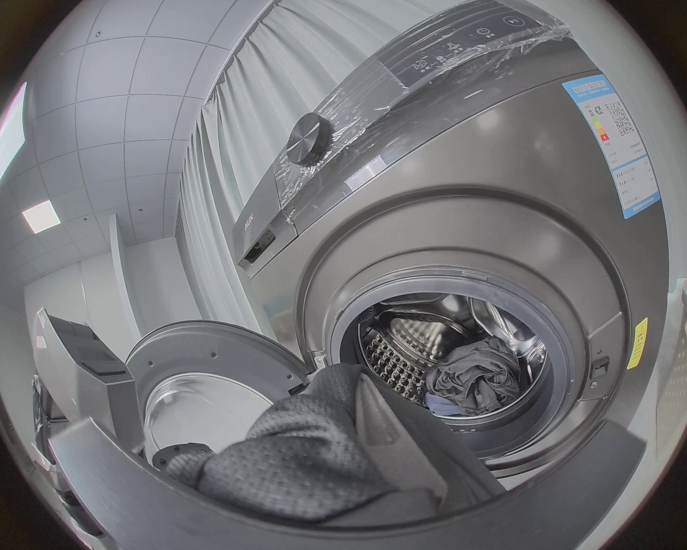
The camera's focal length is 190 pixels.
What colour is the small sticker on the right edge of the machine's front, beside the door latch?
Yellow
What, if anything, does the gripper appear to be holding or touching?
It appears to be touching a dark, textured piece of fabric.
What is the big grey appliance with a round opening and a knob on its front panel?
It is a front-loading washing machine.
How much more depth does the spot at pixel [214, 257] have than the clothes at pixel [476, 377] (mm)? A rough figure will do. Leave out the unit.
1272
